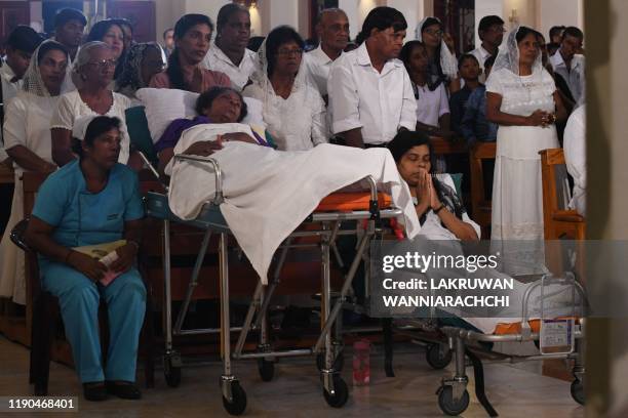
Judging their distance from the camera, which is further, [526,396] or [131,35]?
[131,35]

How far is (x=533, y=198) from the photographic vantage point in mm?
9799

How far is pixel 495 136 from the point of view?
10359 millimetres

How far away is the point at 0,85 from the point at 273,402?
507 cm

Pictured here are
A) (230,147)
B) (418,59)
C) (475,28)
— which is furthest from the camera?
(475,28)

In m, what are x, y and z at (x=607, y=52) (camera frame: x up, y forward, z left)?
(0.05, 0.52, -0.09)

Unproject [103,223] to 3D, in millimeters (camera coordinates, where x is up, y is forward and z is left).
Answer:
(-54, 6441, 764)

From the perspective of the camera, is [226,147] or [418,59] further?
[418,59]

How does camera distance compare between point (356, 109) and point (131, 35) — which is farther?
point (131, 35)

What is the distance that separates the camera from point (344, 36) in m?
9.23

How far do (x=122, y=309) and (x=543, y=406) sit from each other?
59.1 inches

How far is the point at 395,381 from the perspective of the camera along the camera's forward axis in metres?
6.69

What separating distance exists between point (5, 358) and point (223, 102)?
177cm

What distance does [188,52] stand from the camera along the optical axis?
7.53 metres

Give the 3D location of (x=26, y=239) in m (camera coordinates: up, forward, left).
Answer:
(-0.11, 6.33, 1.02)

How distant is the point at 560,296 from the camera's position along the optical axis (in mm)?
5673

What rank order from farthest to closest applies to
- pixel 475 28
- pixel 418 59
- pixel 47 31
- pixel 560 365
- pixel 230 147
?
pixel 475 28 → pixel 47 31 → pixel 418 59 → pixel 560 365 → pixel 230 147

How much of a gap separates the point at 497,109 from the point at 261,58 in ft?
7.69

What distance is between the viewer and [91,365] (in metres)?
6.09

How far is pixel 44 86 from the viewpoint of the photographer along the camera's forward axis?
843cm

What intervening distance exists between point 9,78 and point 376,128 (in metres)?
3.31

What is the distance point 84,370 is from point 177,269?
1.04 meters

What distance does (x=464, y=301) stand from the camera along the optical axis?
571 cm
